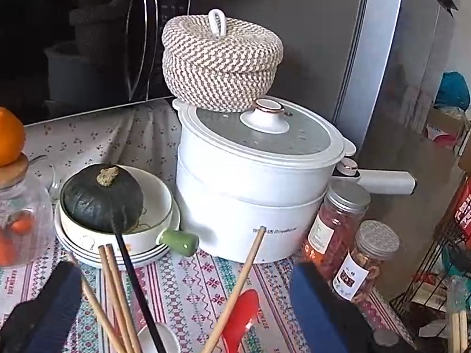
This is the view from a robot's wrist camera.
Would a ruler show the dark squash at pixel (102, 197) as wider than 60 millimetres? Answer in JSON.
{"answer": true}
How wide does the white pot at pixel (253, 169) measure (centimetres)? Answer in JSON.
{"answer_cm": 20.0}
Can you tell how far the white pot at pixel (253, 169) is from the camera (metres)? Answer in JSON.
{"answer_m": 0.391}
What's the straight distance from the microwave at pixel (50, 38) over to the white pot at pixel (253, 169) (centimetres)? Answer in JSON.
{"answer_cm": 33.8}
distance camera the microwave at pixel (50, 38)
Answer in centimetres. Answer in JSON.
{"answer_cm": 46.2}
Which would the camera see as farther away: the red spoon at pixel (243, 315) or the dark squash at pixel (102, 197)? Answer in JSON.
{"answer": "dark squash"}
